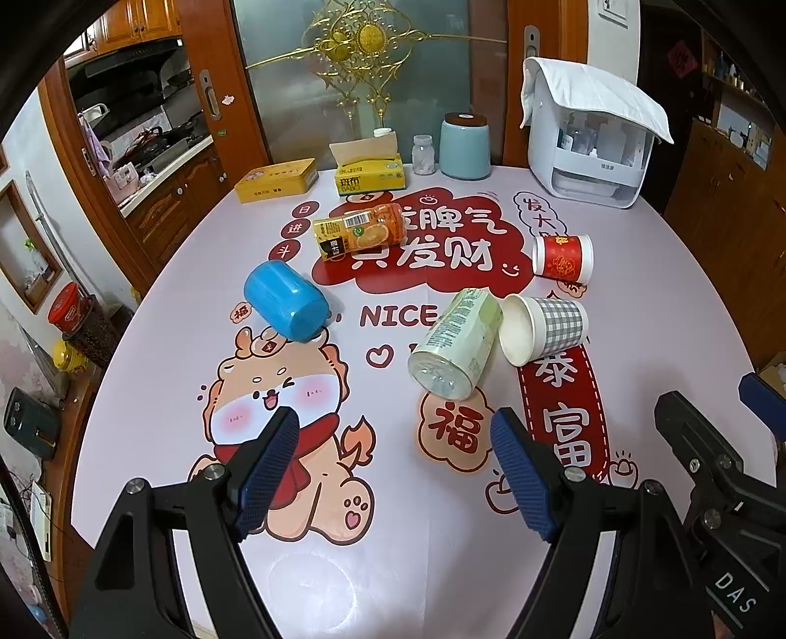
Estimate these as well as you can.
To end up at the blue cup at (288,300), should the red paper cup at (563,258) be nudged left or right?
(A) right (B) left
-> (B) left
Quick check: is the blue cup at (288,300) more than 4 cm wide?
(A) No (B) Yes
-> (B) Yes
